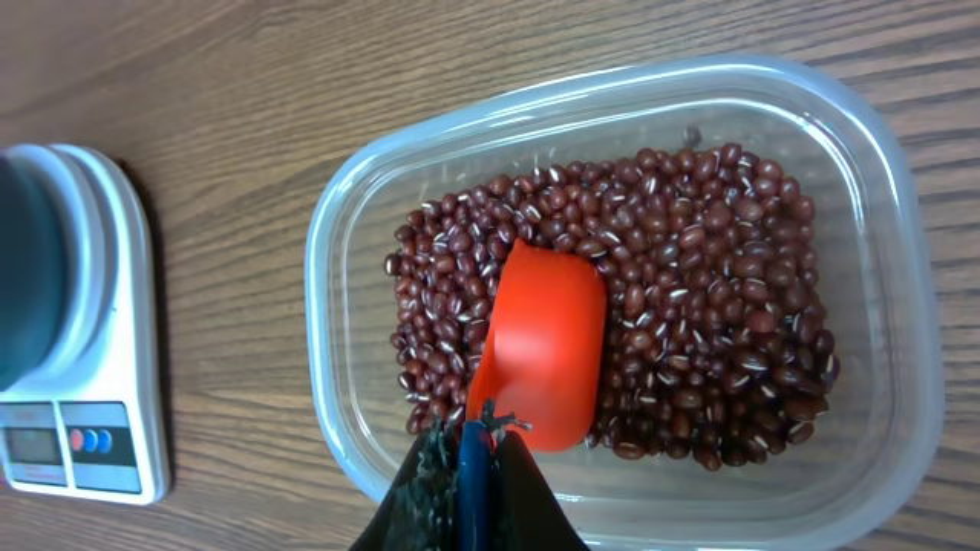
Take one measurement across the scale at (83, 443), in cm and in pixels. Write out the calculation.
Actual span ≈ 21.4 cm
Edges: (84, 149), (84, 498)
Span in the image = 498 − 149 = 349 px
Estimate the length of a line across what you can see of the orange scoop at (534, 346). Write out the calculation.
Actual span ≈ 3.2 cm
Edges: (489, 334), (598, 365)
Span in the image = √((598 − 489)² + (365 − 334)²) = 113 px
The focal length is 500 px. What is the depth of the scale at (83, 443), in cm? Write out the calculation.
Distance from the camera = focal length × actual span ÷ span in the image = 500 × 21.4 ÷ 349 = 30.7 cm
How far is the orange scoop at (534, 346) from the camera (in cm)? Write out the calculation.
Distance from the camera = focal length × actual span ÷ span in the image = 500 × 3.2 ÷ 113 = 14.2 cm
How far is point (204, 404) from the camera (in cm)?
28.4
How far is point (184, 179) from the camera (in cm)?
29.5
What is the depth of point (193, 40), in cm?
29.4
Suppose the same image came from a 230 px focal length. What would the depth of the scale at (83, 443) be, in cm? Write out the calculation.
Distance from the camera = focal length × actual span ÷ span in the image = 230 × 21.4 ÷ 349 = 14.1 cm
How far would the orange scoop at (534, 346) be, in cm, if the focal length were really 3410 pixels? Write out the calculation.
Distance from the camera = focal length × actual span ÷ span in the image = 3410 × 3.2 ÷ 113 = 96.6 cm
